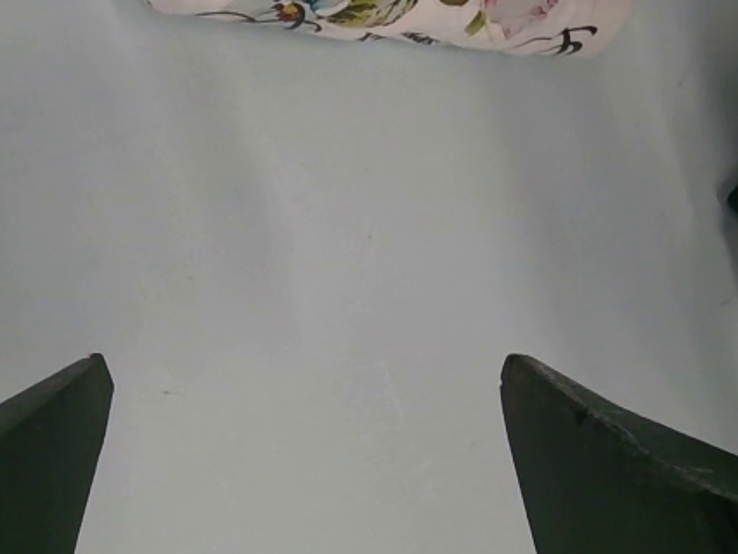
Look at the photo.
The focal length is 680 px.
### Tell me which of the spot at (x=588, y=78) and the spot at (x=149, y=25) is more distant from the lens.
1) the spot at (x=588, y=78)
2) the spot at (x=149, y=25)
1

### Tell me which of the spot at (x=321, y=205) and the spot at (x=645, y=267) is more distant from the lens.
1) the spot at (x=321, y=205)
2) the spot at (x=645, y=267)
2

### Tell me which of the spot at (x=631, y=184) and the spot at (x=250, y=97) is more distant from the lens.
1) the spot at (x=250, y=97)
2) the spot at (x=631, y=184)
2

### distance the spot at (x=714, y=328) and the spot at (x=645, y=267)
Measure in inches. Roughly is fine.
3 inches

